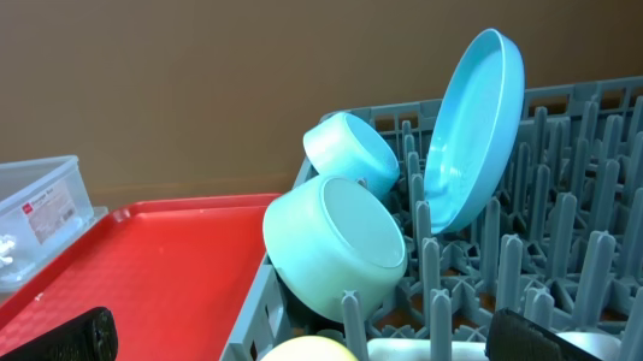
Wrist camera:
(1) With the spot at <42, 351> as zero, what's the depth of the spot at <296, 282>?
Solution: The spot at <296, 282> is farther from the camera than the spot at <42, 351> by 19.7 centimeters.
(2) Need the closer of the spot at <317, 271> and the spot at <7, 17> to the camera.
Solution: Between the spot at <317, 271> and the spot at <7, 17>, the one that comes first in depth is the spot at <317, 271>.
(3) If I'm looking through this camera, how far away is the spot at <387, 114>?
Solution: The photo places the spot at <387, 114> at a depth of 56.0 centimeters.
(4) The spot at <554, 317> — depth?
Solution: The depth of the spot at <554, 317> is 30.0 centimeters.
(5) Report the depth value at the spot at <602, 315>.
Solution: The z-distance from the camera to the spot at <602, 315> is 29.8 centimeters.
